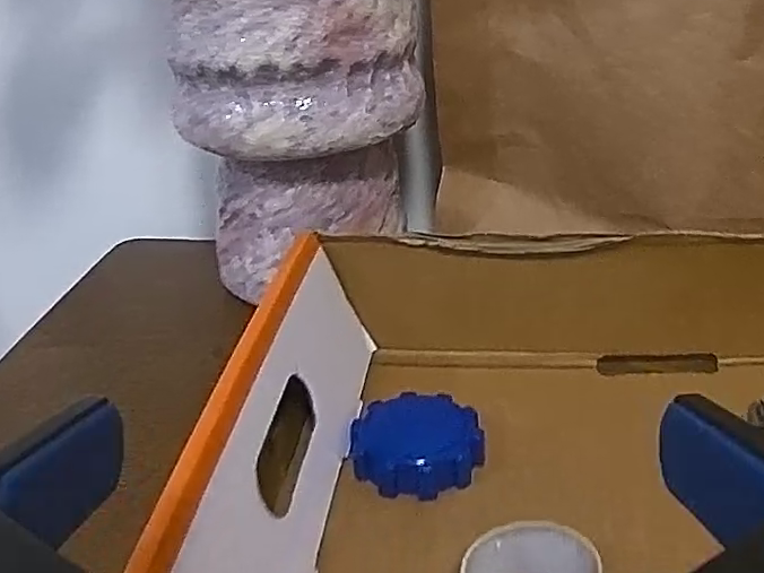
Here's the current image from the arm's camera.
### If I drag the blue screw cap located at (x=419, y=448) straight toward the vase, which way does it move in the image, left or right?
Left.

### Suppose the picture is drawn on a screen starting at its top row. Which shows up first, the blue screw cap located at (x=419, y=448) or the vase?
The vase.

### Looking from the camera, on which side of the vase would you fail to find the blue screw cap located at (x=419, y=448), left or right?
Left.

### To centre the cardboard box located at (x=570, y=340) in the photo, should the camera be panned left or right?
Right.

